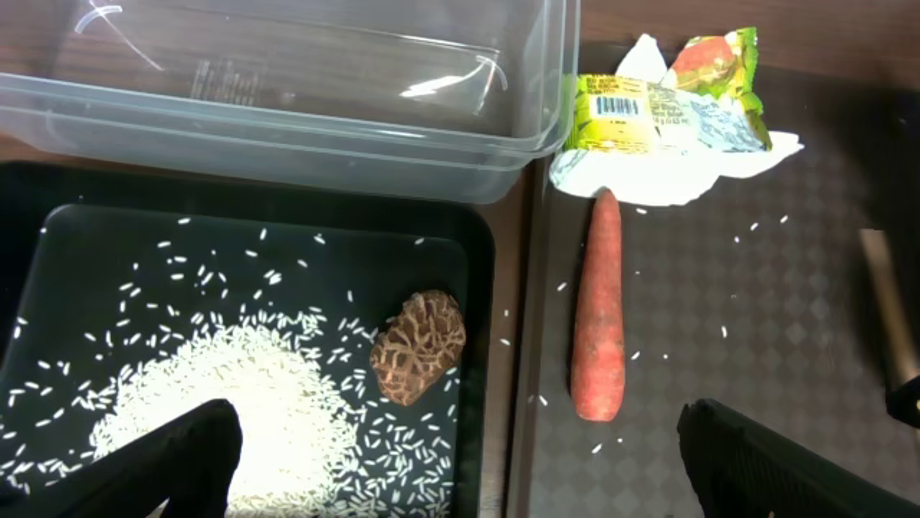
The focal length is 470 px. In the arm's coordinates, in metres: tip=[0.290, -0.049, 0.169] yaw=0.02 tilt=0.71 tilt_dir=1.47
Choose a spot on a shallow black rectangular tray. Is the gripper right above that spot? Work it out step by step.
Shallow black rectangular tray: at (39, 187)
Going straight down, the gripper lands at: (430, 394)
Offset right in the image ≈ -0.216 m
Offset up in the image ≈ 0.108 m
Image right, in the arm's axes = (cos(yaw), sin(yaw)) = (cos(0.02), sin(0.02)) = (1.000, 0.020)
Image up, in the arm's axes = (-sin(yaw), cos(yaw)) = (-0.020, 1.000)
Move = offset right × image right + offset up × image up = -0.216 × (1.000, 0.020) + 0.108 × (-0.020, 1.000) = (-0.218, 0.104) m
Target = tip + move = (0.290, -0.049) + (-0.218, 0.104) = (0.072, 0.055) m
Distance to move = √((-0.218)² + 0.104²) = 0.242 m
Lined up (within 0.02 m)? 0.242 ≥ 0.02, so no
